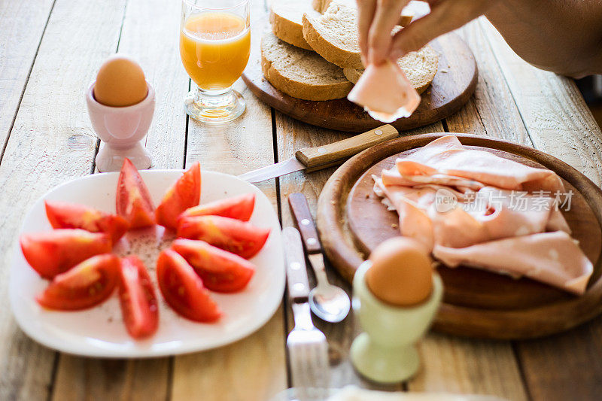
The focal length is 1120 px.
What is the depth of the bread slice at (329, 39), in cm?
102.5
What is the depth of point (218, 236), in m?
0.831
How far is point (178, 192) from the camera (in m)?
0.867
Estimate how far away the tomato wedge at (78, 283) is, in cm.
78.9
